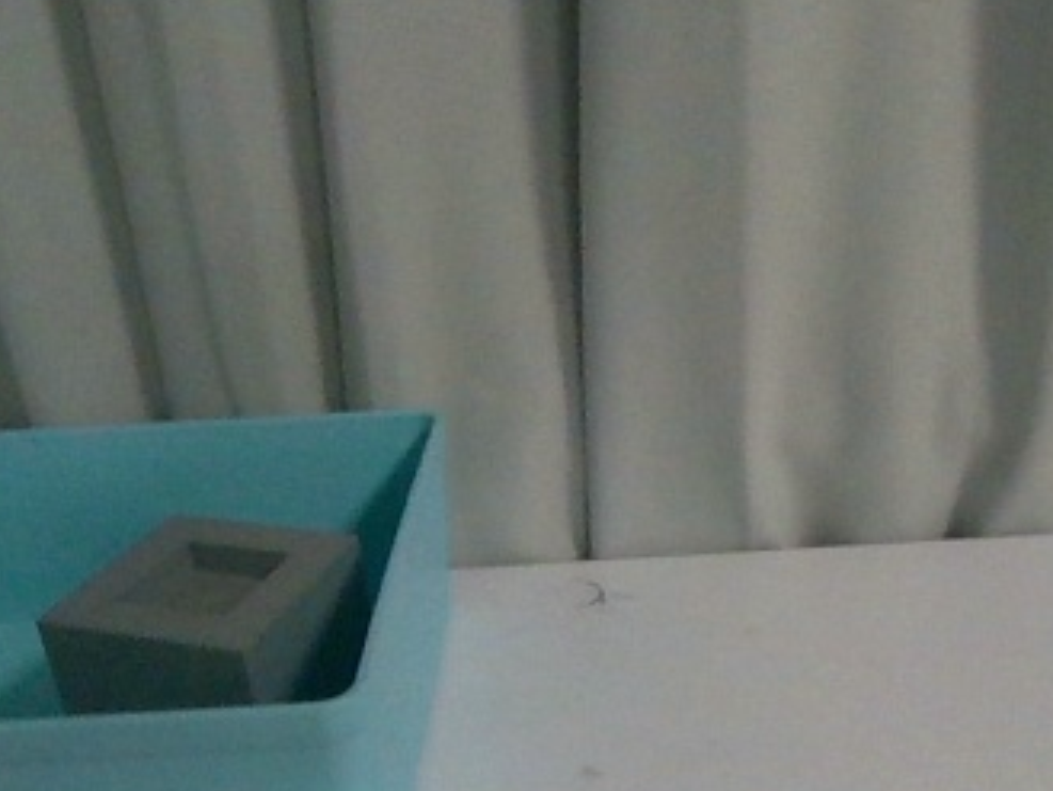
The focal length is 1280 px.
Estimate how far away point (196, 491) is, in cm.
61.5
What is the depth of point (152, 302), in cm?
58.8
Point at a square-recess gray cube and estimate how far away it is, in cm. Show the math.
Pixel: (216, 616)
Opposite edges: (39, 620), (349, 606)
Apparent size = √((349 − 39)² + (620 − 606)²) = 310 px
Physical size ≈ 11.6 cm
Distance = focal length × physical size / apparent size = 1280 × 11.6 / 310 = 47.9 cm
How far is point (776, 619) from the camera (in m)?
0.638
